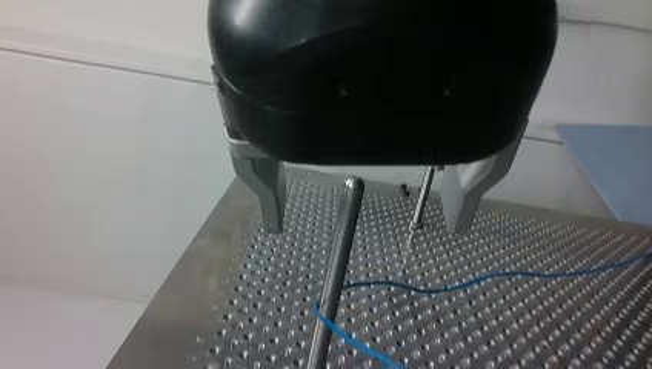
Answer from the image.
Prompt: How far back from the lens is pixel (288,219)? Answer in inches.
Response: 21.9 in

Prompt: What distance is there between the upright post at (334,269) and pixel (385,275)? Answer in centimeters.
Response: 21.7 cm

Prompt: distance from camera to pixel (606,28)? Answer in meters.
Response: 1.116 m

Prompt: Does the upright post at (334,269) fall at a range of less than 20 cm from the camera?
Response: no

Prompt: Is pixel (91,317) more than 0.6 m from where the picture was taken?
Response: yes

